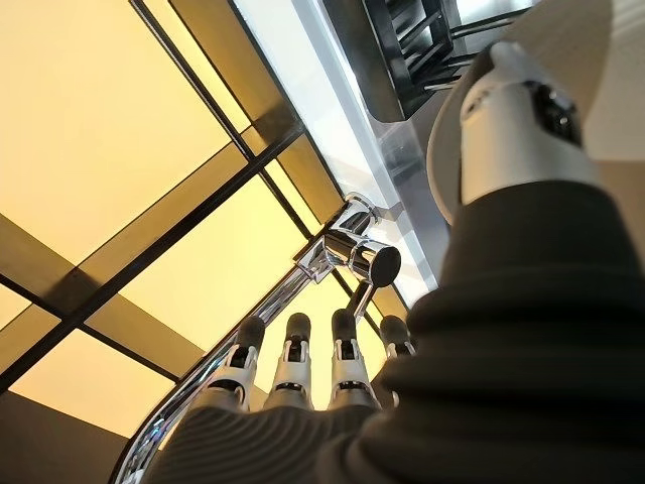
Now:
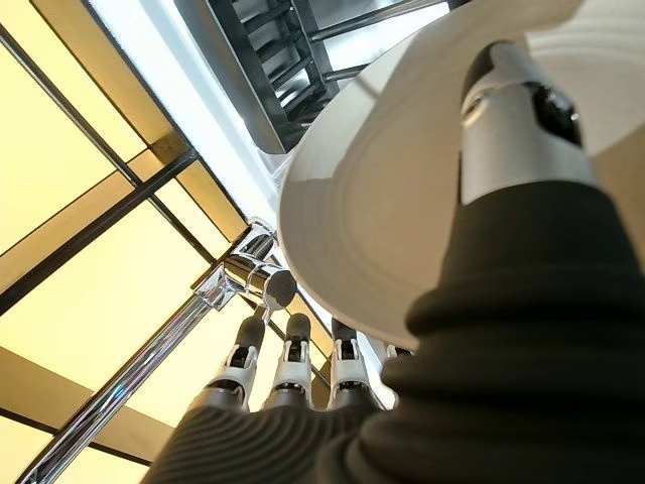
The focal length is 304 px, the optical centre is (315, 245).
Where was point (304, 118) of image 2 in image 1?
[428, 80]
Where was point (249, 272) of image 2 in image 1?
[352, 248]
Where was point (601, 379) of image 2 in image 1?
on the gripper
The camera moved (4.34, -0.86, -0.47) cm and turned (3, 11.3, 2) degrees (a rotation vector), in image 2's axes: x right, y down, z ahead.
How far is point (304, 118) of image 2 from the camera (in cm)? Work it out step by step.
In image 1: (428, 80)
Lens distortion: small
Corrected for the turn = (428, 80) rotated by (-3, -11.3, -2) degrees = (357, 105)
Shift in x = 357 - 304 = 53 px
Pixels from centre = 357 - 315 = 42 px
Depth = (focal length * move right - pixels from centre * move ahead) / shift = (304 * 4.34 - 42 * (-0.47)) / 53 = (1319.36 - (-19.74)) / 53 = 1339.1 / 53 = 25.3 cm
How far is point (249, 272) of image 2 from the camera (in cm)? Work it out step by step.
In image 1: (352, 248)
Lens distortion: small
Corrected for the turn = (352, 248) rotated by (-3, -11.3, -2) degrees = (292, 264)
Shift in x = 292 - 249 = 43 px
Pixels from centre = 292 - 315 = -23 px
Depth = (focal length * move right - pixels from centre * move ahead) / shift = (304 * 4.34 - (-23) * (-0.47)) / 43 = (1319.36 - 10.81) / 43 = 1308.55 / 43 = 30.4 cm
